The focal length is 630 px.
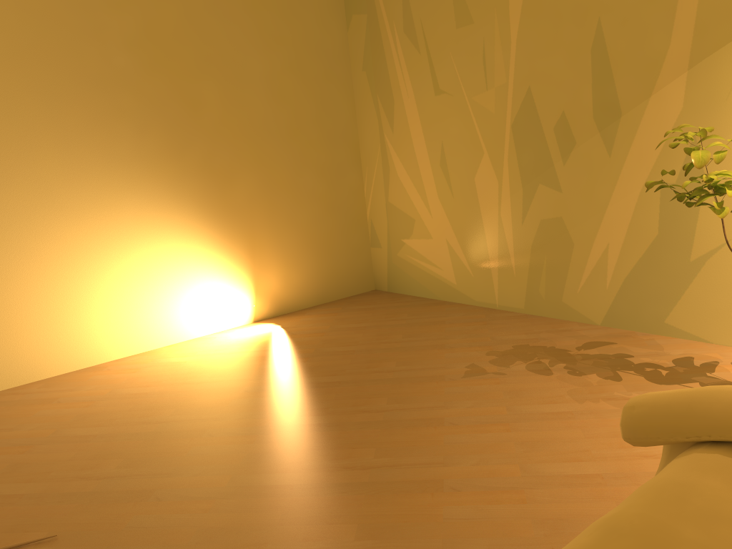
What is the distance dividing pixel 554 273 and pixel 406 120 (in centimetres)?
123

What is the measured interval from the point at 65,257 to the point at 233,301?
89cm

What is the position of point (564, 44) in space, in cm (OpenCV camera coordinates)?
(84, -97, 269)

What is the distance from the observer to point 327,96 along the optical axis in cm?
375

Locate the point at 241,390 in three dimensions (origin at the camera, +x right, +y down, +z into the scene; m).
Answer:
(-0.49, 0.46, 2.49)

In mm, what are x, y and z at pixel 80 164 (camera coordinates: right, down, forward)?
(-1331, -511, 2955)

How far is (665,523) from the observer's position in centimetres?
68

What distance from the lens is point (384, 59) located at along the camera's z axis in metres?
3.59

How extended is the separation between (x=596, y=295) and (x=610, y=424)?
3.43 ft

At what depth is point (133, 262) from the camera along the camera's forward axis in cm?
314

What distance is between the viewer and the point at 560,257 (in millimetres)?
2912

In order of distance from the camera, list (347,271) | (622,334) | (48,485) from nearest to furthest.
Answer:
(48,485) → (622,334) → (347,271)

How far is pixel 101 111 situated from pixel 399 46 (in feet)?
5.21

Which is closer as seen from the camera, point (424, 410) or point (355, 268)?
point (424, 410)

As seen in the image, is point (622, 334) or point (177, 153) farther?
point (177, 153)

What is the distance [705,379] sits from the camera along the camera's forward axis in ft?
6.92

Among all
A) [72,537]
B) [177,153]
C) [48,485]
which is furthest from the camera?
[177,153]

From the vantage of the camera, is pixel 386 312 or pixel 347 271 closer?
pixel 386 312

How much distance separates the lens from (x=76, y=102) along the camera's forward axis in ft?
9.59

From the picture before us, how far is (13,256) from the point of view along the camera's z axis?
9.24 ft

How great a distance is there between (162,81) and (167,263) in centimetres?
91

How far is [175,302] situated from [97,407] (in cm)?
89

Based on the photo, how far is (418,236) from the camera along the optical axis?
3659mm
